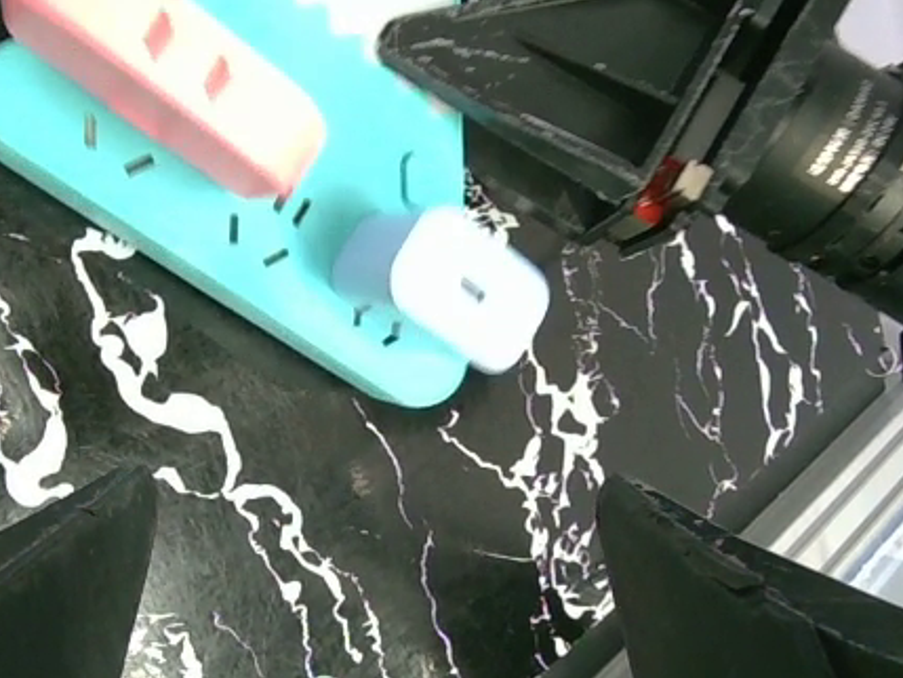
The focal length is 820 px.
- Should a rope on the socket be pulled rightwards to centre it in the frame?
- yes
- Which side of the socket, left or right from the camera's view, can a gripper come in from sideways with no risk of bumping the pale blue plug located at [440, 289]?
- left
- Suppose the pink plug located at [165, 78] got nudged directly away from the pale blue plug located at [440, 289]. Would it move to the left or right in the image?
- left
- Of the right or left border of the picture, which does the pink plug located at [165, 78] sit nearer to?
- left
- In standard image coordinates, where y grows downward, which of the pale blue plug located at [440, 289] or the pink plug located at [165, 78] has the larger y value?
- the pale blue plug
